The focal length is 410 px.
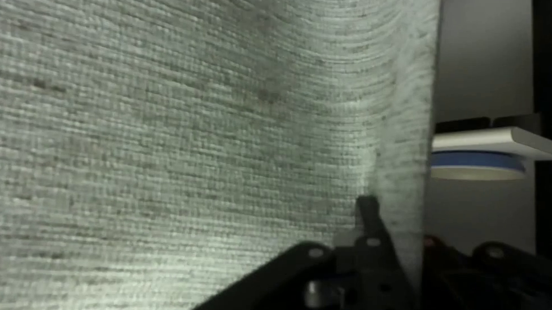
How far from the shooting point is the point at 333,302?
12.2 centimetres

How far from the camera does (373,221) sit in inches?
5.53

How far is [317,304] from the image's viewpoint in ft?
0.40

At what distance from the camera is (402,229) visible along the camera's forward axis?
13.3 cm

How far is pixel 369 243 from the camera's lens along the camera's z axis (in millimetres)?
124

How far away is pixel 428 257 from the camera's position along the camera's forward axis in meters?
0.12

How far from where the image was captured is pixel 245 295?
0.331ft

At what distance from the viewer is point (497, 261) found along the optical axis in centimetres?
11.3
